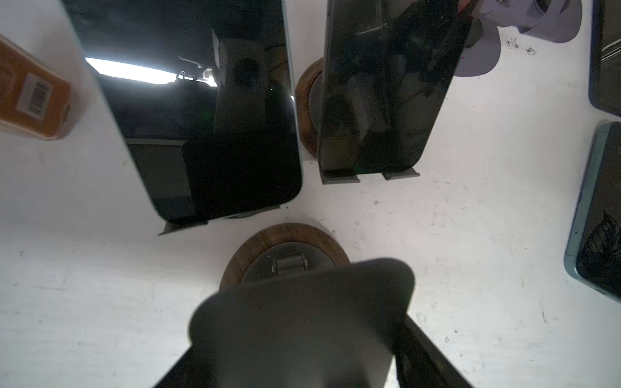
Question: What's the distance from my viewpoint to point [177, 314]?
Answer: Approximately 15.3 cm.

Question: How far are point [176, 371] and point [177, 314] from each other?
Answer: Approximately 10.8 cm.

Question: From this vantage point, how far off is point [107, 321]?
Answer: Approximately 14.7 cm.

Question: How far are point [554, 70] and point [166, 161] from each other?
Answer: Approximately 34.4 cm.

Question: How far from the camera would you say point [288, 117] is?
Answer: Approximately 10.0 cm.

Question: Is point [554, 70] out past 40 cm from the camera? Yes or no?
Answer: No.

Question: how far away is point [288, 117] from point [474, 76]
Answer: Approximately 20.7 cm.

